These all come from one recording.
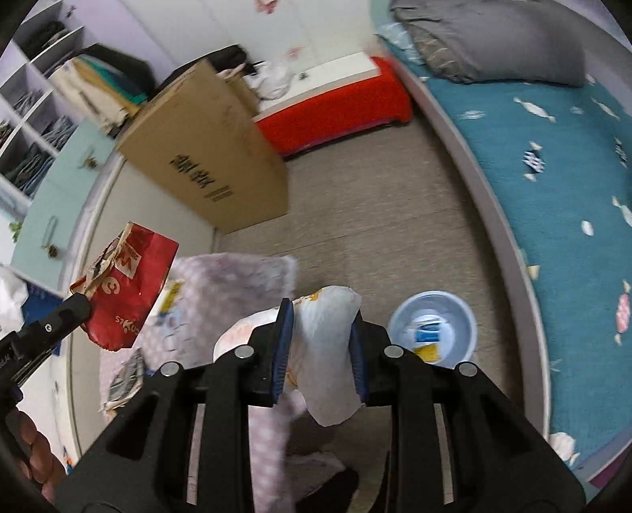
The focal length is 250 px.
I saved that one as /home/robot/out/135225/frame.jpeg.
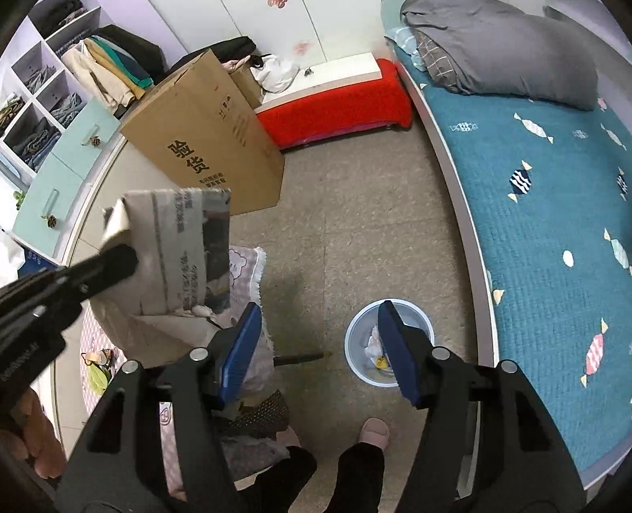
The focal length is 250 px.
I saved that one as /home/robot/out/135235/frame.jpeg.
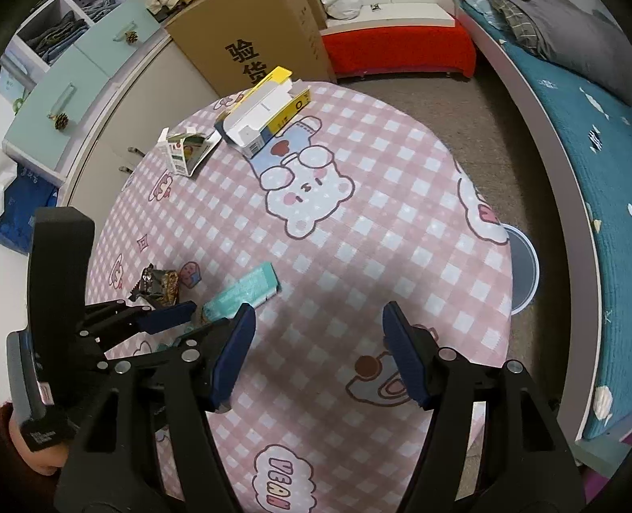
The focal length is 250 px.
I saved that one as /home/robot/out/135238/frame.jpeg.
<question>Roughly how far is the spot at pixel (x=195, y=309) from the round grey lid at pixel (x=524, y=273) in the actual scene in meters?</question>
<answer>0.776</answer>
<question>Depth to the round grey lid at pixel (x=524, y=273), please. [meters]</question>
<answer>0.521</answer>
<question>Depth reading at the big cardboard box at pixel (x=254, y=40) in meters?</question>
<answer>0.594</answer>
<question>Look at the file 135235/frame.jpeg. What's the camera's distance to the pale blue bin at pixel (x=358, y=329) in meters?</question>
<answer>0.711</answer>
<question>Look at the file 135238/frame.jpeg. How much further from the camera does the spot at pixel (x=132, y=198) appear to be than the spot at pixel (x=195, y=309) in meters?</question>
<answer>0.101</answer>
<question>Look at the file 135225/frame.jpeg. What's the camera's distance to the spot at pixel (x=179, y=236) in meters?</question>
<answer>1.100</answer>
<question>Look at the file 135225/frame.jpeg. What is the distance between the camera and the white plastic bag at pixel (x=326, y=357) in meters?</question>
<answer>0.107</answer>
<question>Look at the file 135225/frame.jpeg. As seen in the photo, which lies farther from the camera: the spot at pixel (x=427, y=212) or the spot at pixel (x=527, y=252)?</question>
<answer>spot at pixel (x=427, y=212)</answer>
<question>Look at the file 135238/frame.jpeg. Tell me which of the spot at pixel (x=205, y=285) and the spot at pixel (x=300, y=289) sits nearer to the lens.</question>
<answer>spot at pixel (x=300, y=289)</answer>
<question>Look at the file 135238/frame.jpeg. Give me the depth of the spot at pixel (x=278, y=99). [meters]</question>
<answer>0.205</answer>
